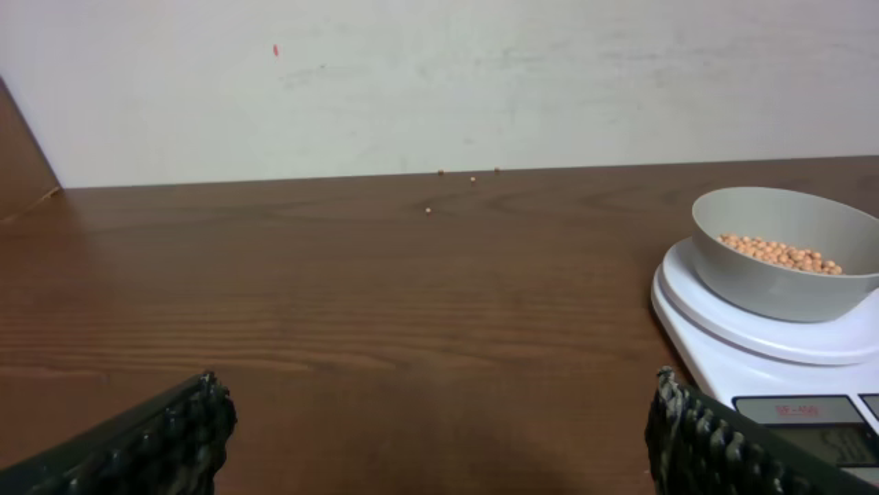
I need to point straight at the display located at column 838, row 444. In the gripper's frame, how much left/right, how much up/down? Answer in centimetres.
Shift 20.8 cm to the right and 12.3 cm down.
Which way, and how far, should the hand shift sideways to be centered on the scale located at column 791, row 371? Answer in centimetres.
About 21.1 cm to the right, I think.
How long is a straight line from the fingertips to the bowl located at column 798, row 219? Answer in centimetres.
The gap is 36.3 cm.
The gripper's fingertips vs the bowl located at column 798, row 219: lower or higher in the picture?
The gripper's fingertips are lower in the picture.
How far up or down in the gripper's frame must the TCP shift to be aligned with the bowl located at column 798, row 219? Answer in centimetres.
The up/down offset of the bowl located at column 798, row 219 from the tool axis, in the end effector's frame, is 5.5 cm down.
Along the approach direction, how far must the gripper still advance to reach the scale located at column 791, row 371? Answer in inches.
That'd be 5.4 in.
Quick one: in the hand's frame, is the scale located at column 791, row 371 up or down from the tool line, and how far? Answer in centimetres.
The TCP, moving up or down in the gripper frame to center on the scale located at column 791, row 371, needs to go 11.3 cm down.
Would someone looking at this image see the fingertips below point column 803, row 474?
No.
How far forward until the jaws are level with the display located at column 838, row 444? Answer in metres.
Something like 0.094 m.
